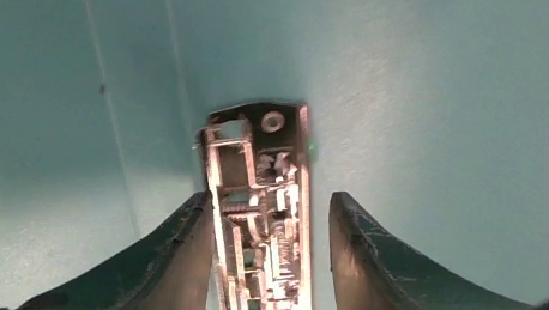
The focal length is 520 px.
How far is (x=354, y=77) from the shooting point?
160mm

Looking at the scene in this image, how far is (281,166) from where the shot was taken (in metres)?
0.16

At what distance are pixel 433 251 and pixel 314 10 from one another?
114 mm

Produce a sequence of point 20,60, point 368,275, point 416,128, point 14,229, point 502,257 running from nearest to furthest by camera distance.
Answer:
point 368,275 → point 20,60 → point 14,229 → point 416,128 → point 502,257

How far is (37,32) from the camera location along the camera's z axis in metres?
0.13

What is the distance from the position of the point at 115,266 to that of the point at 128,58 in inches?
2.59

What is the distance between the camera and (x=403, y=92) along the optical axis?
0.17 m

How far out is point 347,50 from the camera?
15.5 cm

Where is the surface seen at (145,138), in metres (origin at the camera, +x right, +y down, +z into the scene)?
(-0.038, -0.005, 0.151)

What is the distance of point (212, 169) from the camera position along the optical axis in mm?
159

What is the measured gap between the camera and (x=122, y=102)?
0.14 metres

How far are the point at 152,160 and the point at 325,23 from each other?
6.5 centimetres

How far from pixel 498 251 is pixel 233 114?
13.7 centimetres

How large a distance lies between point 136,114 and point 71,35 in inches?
1.09

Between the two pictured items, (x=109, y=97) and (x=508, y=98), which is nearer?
(x=109, y=97)

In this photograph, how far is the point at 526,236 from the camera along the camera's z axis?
220 mm

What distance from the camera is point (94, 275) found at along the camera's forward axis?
0.286 ft

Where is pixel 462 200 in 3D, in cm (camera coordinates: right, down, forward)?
(7.2, 1.7, 19.9)

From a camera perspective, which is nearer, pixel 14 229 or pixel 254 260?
pixel 14 229

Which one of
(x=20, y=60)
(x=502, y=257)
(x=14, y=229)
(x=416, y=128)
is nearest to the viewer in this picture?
(x=20, y=60)

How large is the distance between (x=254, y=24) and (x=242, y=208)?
0.193ft

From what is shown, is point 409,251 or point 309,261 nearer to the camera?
point 409,251

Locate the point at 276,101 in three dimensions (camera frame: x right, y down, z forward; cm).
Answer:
(0.1, -1.6, 15.6)
